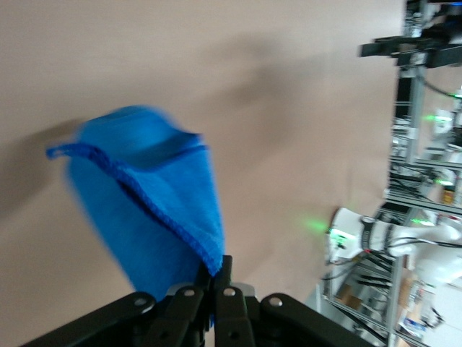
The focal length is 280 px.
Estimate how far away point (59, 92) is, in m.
0.352
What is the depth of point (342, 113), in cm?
98.8
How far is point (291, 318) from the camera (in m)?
0.100
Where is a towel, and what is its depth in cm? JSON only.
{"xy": [140, 175], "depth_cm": 16.8}
